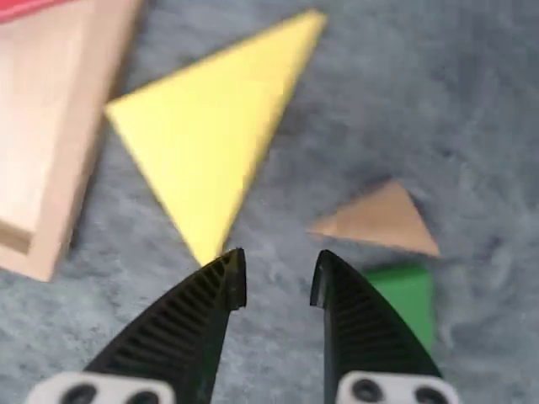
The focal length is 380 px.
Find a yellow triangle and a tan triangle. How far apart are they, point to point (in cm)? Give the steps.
Yellow triangle: pixel (211, 143), depth ≈ 13.0 cm
Tan triangle: pixel (376, 220), depth ≈ 13.6 cm
Gap in the image plane ≈ 6.4 cm
Depth gap = 13.6 - 13.0 = 0.6 cm
Distance = √(gap in the image plane² + depth gap²) = √(6.4² + 0.6²) = 6.4 cm
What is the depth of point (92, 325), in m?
0.167
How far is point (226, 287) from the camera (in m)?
0.111
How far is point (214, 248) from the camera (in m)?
0.146
